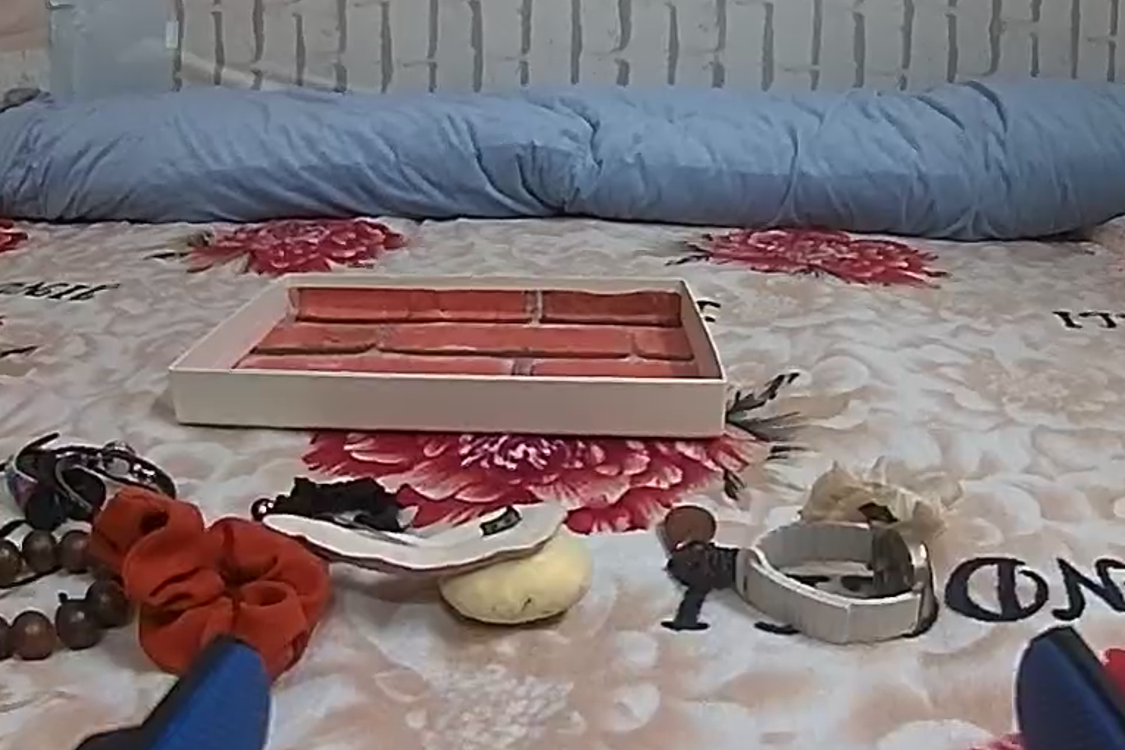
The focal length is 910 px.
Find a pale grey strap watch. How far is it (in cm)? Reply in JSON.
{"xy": [868, 600], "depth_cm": 33.4}
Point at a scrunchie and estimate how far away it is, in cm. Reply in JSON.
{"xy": [197, 581], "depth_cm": 29.8}
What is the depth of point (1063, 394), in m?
0.591
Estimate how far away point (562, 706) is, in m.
0.291
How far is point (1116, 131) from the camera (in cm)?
102.8
